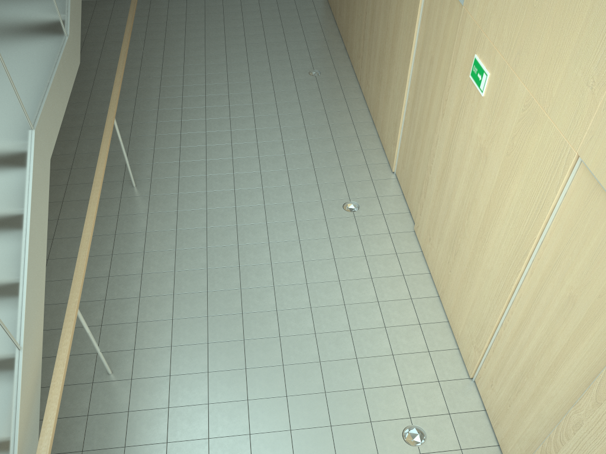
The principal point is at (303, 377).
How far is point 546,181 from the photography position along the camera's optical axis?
2.89m

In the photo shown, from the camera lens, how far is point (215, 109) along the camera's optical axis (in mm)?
6859

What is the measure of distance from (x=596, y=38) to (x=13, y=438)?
143 inches

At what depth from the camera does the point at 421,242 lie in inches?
204

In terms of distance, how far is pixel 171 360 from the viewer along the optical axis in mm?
4385

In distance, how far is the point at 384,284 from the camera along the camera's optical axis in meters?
4.92

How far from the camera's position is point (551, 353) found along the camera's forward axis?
3.06 metres

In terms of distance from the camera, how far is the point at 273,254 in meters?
5.17

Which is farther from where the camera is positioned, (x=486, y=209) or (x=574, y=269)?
(x=486, y=209)

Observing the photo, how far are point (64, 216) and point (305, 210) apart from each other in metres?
2.65

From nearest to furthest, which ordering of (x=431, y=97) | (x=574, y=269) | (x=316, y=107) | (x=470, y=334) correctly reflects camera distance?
(x=574, y=269), (x=470, y=334), (x=431, y=97), (x=316, y=107)

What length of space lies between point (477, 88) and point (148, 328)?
3.27 m

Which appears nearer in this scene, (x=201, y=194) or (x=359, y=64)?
(x=201, y=194)

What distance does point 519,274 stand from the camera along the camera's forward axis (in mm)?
3289

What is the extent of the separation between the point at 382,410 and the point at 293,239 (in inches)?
88.3

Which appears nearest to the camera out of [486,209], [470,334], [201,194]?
[486,209]

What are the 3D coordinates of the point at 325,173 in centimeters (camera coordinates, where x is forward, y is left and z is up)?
(600, -26, 243)

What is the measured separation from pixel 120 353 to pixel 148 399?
581mm

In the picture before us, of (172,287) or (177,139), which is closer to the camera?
(172,287)

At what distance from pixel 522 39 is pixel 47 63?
11.2 ft

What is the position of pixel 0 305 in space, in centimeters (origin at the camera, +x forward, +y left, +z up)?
(283, 170, 41)

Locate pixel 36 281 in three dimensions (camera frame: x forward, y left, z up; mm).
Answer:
(3281, 1736, 625)

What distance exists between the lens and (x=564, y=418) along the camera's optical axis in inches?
116
